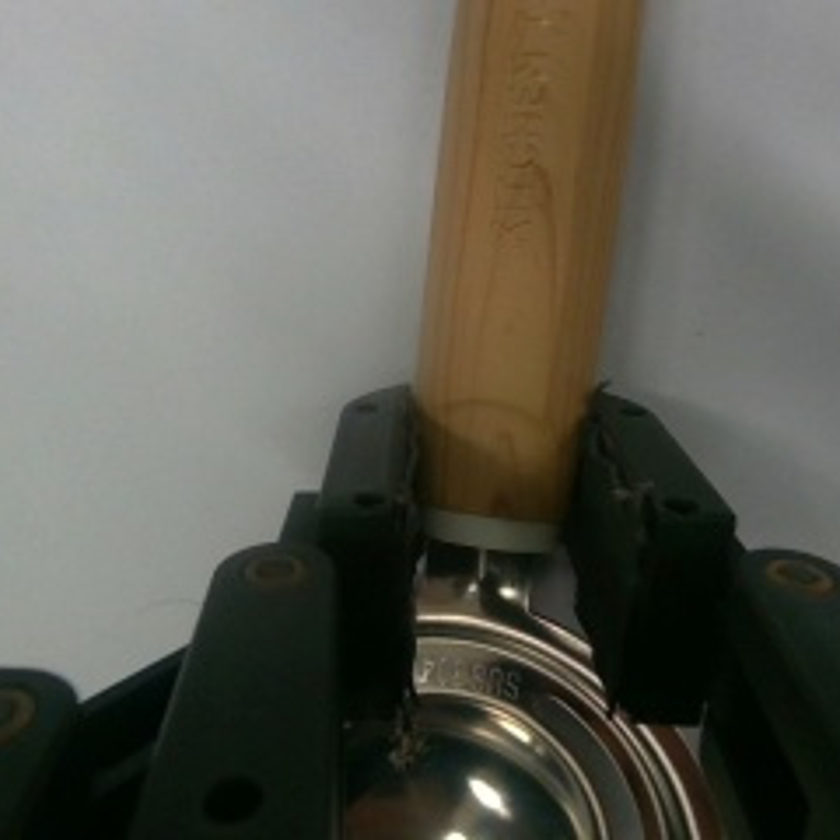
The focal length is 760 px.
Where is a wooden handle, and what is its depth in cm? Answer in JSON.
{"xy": [537, 113], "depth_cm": 8.1}
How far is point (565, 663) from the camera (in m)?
0.09
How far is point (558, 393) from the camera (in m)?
0.09
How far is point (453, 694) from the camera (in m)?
0.09
